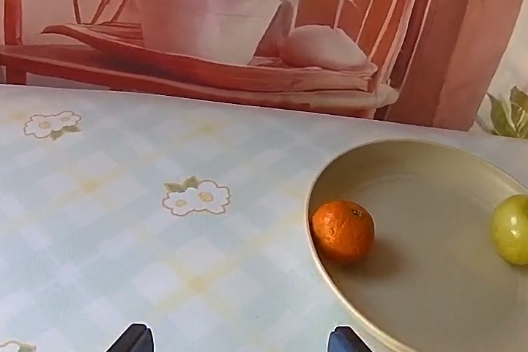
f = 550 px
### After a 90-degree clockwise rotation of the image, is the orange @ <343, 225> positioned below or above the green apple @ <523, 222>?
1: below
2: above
2

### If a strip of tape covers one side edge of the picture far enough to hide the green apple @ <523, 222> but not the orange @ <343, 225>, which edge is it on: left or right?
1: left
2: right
2

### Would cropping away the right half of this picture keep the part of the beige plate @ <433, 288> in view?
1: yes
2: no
2

